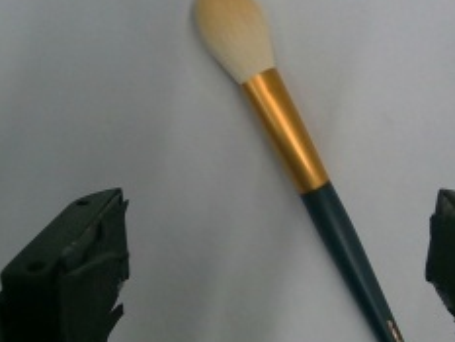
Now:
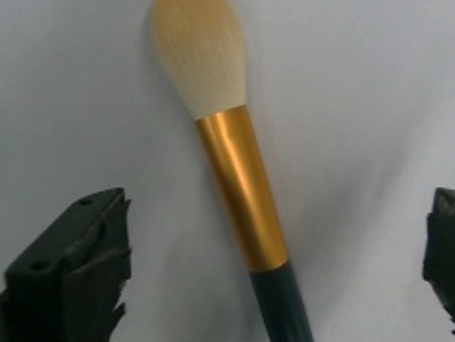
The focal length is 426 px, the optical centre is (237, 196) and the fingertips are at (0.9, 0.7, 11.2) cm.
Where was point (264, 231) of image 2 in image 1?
[306, 160]
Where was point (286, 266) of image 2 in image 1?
[327, 187]
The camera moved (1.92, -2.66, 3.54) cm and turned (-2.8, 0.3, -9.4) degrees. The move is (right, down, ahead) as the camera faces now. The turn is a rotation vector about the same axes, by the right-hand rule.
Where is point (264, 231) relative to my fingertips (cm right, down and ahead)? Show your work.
In image 1: (306, 160)
Lens distortion: small
Without the rotation = (306, 160) rotated by (2.8, -0.3, 9.4) degrees = (311, 151)
Parallax in y = 151 − 231 = -80 px
Pixels from centre = 151 − 196 = -45 px
Depth = (focal length × move down − pixels from centre × move ahead) ÷ parallax = (426 × (-2.66) − (-45) × 3.54) ÷ (-80) = (-1133.16 − (-159.3)) ÷ (-80) = -973.86 ÷ (-80) = 12.2 cm
Right of the camera = (x − centre x) × depth ÷ focal length = (264 − 237) × 12.2 ÷ 426 = 0.8 cm
Down from the camera = (y − centre y) × depth ÷ focal length = (231 − 196) × 12.2 ÷ 426 = 1.0 cm
From the fingertips = (right, down, depth) − fingertips = (0.8, 1.0, 12.2) − (0.9, 0.7, 11.2) = (-0.1, 0.3, 1.0) cm
Is that point where the fingertips would close? maybe
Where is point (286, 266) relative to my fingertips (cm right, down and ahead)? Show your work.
In image 1: (327, 187)
Lens distortion: small
Without the rotation = (327, 187) rotated by (2.8, -0.3, 9.4) degrees = (327, 181)
Parallax in y = 181 − 266 = -85 px
Pixels from centre = 181 − 196 = -15 px
Depth = (focal length × move down − pixels from centre × move ahead) ÷ parallax = (426 × (-2.66) − (-15) × 3.54) ÷ (-85) = (-1133.16 − (-53.1)) ÷ (-85) = -1080.06 ÷ (-85) = 12.7 cm
Right of the camera = (x − centre x) × depth ÷ focal length = (286 − 237) × 12.7 ÷ 426 = 1.5 cm
Down from the camera = (y − centre y) × depth ÷ focal length = (266 − 196) × 12.7 ÷ 426 = 2.1 cm
From the fingertips = (right, down, depth) − fingertips = (1.5, 2.1, 12.7) − (0.9, 0.7, 11.2) = (0.6, 1.4, 1.5) cm
Is that point where the fingertips would close? no
